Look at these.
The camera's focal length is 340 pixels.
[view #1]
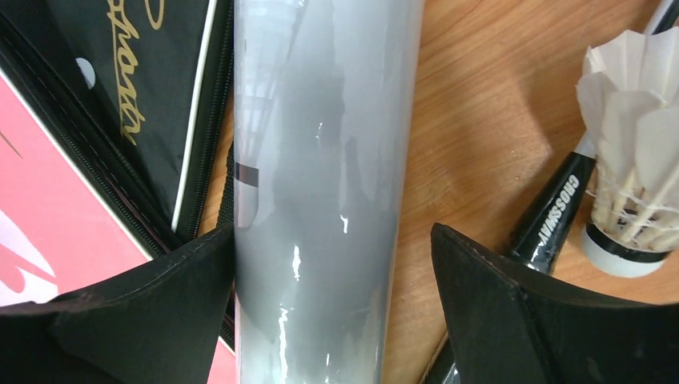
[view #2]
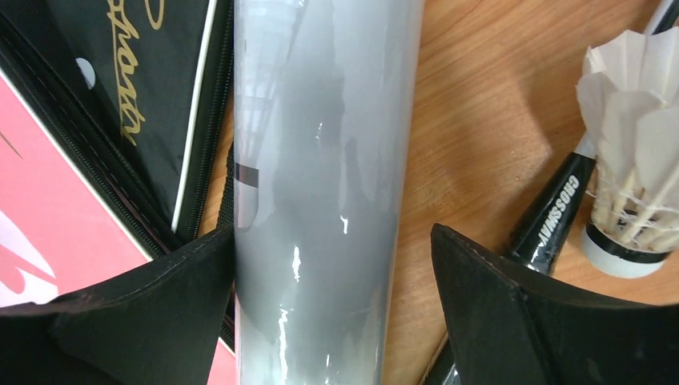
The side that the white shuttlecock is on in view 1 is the right.
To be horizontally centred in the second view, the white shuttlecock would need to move left.
